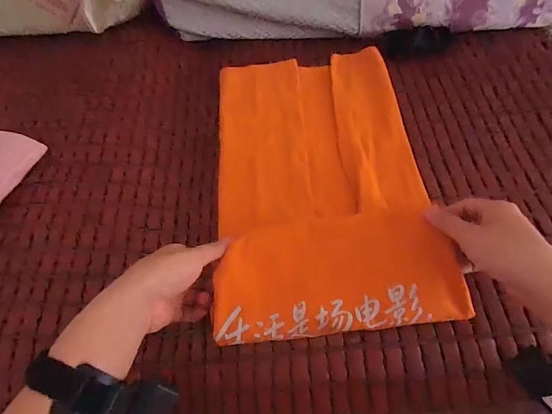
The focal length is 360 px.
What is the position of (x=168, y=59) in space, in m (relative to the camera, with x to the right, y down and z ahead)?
(-0.183, -0.251, 0.605)

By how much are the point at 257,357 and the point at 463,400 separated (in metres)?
0.202

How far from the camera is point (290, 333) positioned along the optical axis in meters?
0.347

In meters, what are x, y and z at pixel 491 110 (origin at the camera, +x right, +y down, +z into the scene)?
(0.314, -0.141, 0.522)

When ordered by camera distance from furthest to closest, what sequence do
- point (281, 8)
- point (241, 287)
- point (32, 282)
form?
1. point (281, 8)
2. point (32, 282)
3. point (241, 287)

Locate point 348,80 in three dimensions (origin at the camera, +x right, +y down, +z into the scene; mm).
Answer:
(112, -195, 551)

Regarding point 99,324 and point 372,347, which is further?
point 372,347

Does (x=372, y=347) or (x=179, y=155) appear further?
(x=179, y=155)

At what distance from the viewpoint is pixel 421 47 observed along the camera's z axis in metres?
0.591

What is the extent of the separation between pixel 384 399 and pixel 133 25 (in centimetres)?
67.9

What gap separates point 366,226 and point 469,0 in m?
0.452

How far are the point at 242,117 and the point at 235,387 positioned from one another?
34.7 cm

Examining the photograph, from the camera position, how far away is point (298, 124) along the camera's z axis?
0.509 meters

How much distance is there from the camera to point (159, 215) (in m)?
0.478

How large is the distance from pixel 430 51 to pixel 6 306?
2.259ft

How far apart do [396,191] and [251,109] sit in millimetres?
237

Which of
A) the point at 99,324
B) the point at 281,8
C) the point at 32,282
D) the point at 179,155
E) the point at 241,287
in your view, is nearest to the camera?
the point at 99,324

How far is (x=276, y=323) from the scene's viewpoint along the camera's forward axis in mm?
349

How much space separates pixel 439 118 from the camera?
51.9cm

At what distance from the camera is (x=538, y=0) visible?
58.2cm

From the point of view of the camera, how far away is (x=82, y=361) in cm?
25.5

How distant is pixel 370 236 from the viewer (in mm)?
386
